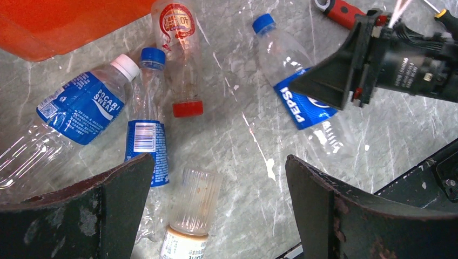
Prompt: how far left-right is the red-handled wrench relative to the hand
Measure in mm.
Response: 195 to the right

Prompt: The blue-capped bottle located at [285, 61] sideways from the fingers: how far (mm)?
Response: 95 to the right

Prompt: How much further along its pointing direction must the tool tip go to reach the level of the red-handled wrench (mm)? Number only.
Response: 316

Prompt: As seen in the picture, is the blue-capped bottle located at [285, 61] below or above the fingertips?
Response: above

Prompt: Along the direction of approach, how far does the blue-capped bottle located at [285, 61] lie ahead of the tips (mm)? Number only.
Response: 240

